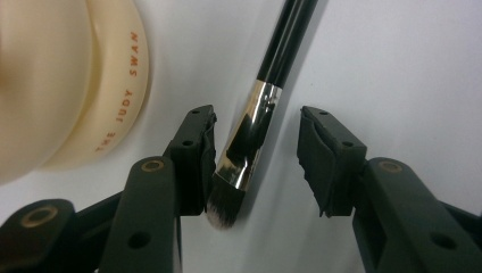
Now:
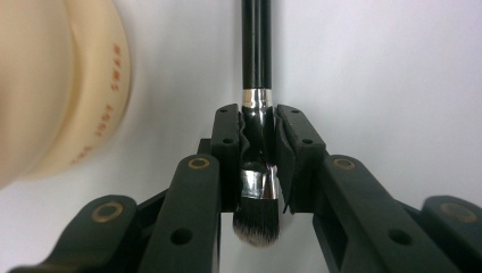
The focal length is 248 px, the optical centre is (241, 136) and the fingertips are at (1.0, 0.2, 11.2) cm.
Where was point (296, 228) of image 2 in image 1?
[332, 229]
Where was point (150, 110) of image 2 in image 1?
[170, 99]
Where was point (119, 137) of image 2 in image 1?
[143, 124]
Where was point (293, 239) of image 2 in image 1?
[330, 239]
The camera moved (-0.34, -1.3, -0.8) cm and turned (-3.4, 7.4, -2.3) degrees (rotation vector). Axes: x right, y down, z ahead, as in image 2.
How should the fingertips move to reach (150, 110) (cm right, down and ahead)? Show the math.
Match in image 1: (170, 99)
Lens distortion: small
Corrected for the turn = (170, 99) rotated by (3.4, -7.4, 2.3) degrees = (135, 78)
Shift in y = 78 - 110 = -32 px
Pixels from centre = 78 - 136 = -58 px
Depth = (focal length * move down - pixels from centre * move ahead) / shift = (248 * (-1.3) - (-58) * (-0.8)) / (-32) = (-322.4 - 46.4) / (-32) = -368.8 / (-32) = 11.5 cm
Right of the camera = (x - centre x) * depth / focal length = (150 - 241) * 11.5 / 248 = -4.2 cm
Down from the camera = (y - centre y) * depth / focal length = (110 - 136) * 11.5 / 248 = -1.2 cm
Offset = (right, down, depth) - fingertips = (-4.2, -1.2, 11.5) - (1.0, 0.2, 11.2) = (-5.2, -1.4, 0.3) cm
Between the fingers? no
